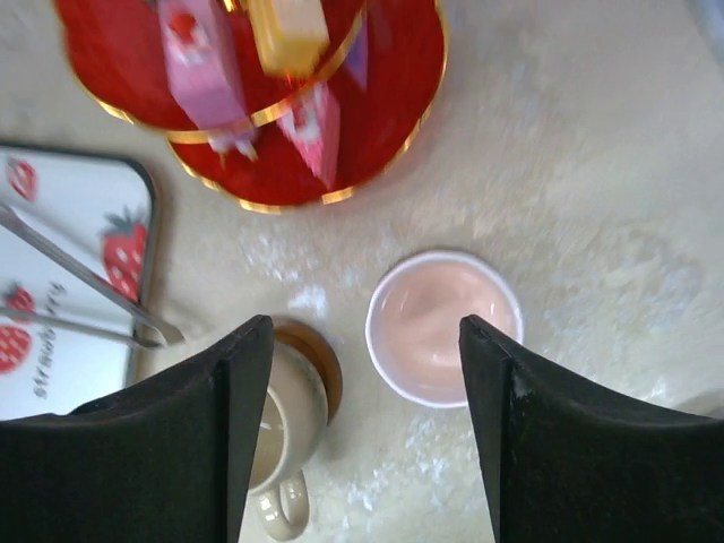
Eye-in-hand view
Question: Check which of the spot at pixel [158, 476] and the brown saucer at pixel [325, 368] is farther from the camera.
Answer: The brown saucer at pixel [325, 368]

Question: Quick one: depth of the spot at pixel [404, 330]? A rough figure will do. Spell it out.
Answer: Three hundred fifty-one millimetres

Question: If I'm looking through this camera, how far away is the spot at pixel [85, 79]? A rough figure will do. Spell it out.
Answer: Two hundred forty-one millimetres

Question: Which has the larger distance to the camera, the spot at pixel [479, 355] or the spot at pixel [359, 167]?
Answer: The spot at pixel [359, 167]

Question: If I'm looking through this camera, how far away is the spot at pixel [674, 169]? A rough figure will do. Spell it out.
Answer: Three hundred fourteen millimetres

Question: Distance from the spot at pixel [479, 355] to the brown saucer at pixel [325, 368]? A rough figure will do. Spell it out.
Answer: Two hundred forty-one millimetres

